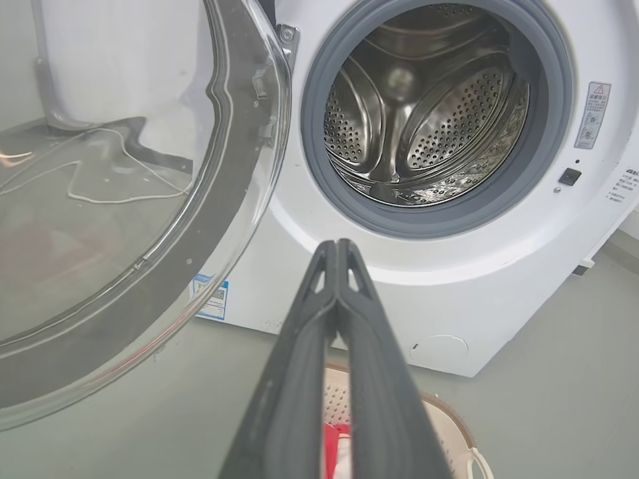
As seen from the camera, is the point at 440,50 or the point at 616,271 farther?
the point at 616,271

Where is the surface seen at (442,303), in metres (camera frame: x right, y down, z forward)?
(0.216, 0.113, 0.561)

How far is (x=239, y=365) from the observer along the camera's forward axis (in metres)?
0.629

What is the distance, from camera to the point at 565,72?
349 millimetres

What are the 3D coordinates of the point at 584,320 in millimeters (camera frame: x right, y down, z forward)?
(853, 265, 978)

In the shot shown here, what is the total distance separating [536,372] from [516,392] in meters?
0.109

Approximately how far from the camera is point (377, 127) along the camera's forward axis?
2.573ft

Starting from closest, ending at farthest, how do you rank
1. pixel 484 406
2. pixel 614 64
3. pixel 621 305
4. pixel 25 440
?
pixel 614 64 → pixel 25 440 → pixel 484 406 → pixel 621 305

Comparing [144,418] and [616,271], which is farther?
[616,271]

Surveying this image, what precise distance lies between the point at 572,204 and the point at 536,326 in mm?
622

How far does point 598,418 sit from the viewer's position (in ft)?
2.286

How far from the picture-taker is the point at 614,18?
0.311 meters

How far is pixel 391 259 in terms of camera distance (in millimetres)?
535

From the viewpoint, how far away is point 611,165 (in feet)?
1.279

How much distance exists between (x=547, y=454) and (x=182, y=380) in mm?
715

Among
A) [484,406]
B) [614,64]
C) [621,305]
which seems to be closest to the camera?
[614,64]

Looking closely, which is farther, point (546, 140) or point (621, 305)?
point (621, 305)

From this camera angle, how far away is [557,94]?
1.197 feet

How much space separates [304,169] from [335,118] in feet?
1.193

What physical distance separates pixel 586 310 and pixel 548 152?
93.2 centimetres

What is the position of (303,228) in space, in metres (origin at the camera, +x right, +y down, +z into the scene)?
(-0.025, -0.018, 0.523)

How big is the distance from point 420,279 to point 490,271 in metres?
0.113

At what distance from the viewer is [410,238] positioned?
511mm
